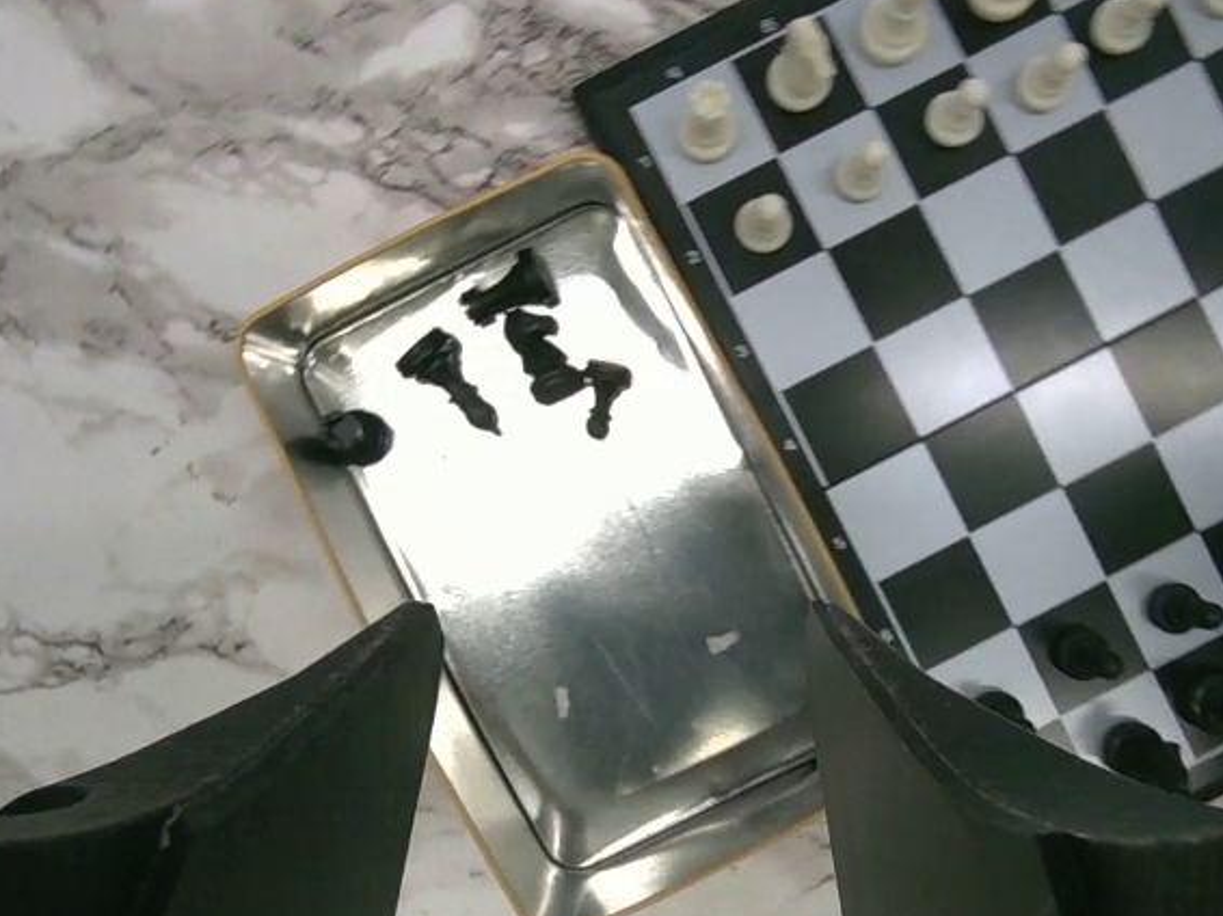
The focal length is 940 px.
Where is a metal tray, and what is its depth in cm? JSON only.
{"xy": [614, 562], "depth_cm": 29.7}
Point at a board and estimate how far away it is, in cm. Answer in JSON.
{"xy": [1170, 307], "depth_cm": 28.2}
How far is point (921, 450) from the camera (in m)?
0.28
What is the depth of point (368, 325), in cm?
29.2
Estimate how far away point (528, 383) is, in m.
0.29
